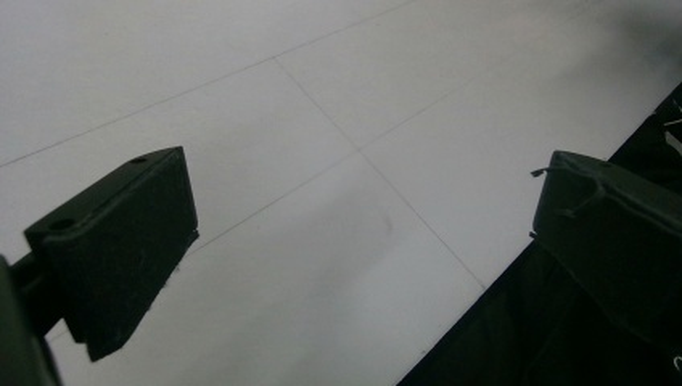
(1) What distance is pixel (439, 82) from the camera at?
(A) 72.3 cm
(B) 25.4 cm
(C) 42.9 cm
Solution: B
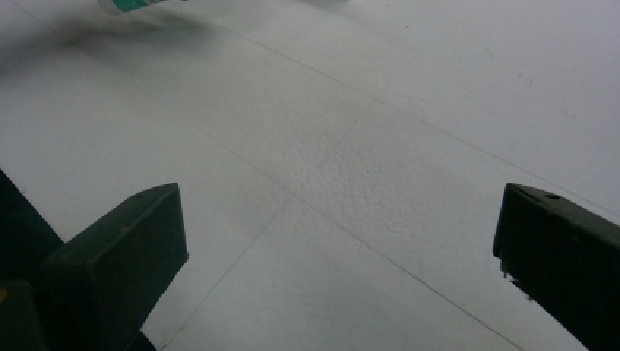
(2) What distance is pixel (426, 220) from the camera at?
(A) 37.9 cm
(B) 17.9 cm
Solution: B
